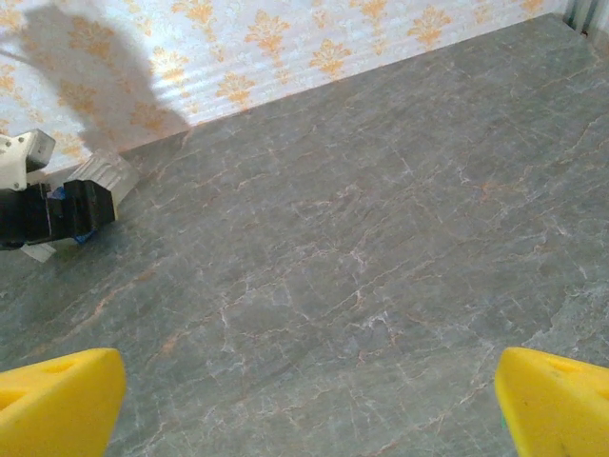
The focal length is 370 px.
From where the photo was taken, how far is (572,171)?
366 millimetres

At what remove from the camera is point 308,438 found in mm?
292

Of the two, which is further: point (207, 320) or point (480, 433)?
point (207, 320)

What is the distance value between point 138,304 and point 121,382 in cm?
34.9

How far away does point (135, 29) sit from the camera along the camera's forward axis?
1.519 feet

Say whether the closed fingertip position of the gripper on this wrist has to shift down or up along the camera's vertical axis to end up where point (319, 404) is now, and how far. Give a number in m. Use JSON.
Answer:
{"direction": "down", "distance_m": 0.112}

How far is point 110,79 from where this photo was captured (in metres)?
0.508

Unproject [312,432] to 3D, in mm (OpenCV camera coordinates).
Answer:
(3, 165, 294)

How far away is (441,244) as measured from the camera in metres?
0.359

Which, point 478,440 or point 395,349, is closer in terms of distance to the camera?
point 478,440

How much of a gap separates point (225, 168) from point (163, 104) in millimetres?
151

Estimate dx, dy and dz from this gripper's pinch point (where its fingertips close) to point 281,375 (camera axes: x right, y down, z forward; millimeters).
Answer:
(-24, 97, 232)

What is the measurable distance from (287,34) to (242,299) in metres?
0.351

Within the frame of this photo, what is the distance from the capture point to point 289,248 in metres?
0.401

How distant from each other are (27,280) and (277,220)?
0.342 m

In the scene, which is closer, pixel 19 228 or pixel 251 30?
pixel 19 228

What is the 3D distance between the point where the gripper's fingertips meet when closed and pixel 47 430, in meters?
0.055

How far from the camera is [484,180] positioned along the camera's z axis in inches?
15.23

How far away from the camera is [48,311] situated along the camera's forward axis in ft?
1.433

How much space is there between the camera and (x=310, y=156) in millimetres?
473

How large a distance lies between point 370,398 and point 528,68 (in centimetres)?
44.1

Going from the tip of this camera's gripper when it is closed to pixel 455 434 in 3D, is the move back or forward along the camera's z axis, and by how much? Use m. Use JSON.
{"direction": "forward", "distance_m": 0.175}

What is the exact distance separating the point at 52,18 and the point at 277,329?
1.487ft

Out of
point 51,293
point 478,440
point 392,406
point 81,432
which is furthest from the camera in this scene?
point 51,293

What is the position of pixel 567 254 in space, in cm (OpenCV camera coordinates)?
(22.7, 2.6, 32.2)

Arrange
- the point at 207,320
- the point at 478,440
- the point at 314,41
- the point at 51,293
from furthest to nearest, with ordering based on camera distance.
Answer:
the point at 314,41 → the point at 51,293 → the point at 207,320 → the point at 478,440

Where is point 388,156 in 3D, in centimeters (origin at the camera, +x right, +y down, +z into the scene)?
(9.5, -8.1, 43.9)
